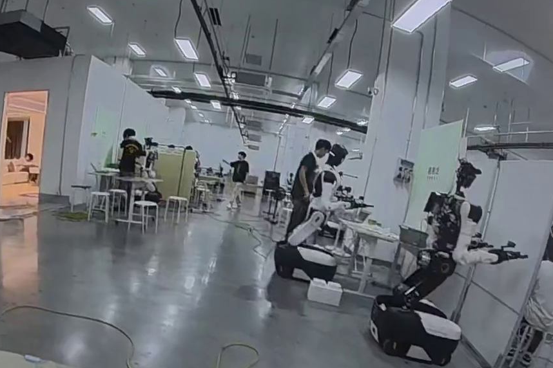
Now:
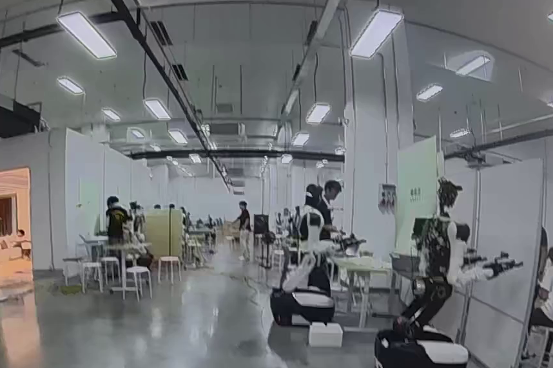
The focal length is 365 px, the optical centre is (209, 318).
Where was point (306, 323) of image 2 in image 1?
[307, 279]
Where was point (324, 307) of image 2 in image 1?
[326, 266]
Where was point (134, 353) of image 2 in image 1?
[134, 282]
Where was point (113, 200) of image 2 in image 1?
[129, 132]
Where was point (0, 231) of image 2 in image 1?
[9, 153]
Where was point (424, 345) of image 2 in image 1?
[420, 315]
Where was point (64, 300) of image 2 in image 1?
[67, 225]
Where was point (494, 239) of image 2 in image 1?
[502, 231]
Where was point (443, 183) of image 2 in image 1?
[463, 163]
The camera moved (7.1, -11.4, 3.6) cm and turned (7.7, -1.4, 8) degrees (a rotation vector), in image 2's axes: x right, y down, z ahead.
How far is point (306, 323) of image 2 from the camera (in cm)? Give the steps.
In image 1: (307, 279)
Lens distortion: small
Corrected for the turn = (307, 279) rotated by (-7.7, 1.4, -8) degrees = (313, 314)
Parallax in y = 314 - 323 = -9 px, too small to triangulate
Estimated depth ≈ 366.3 cm
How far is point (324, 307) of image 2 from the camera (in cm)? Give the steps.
In image 1: (326, 266)
Lens distortion: small
Corrected for the turn = (326, 266) rotated by (-7.7, 1.4, -8) degrees = (329, 299)
Parallax in y = 299 - 307 = -8 px, too small to triangulate
Estimated depth ≈ 360.3 cm
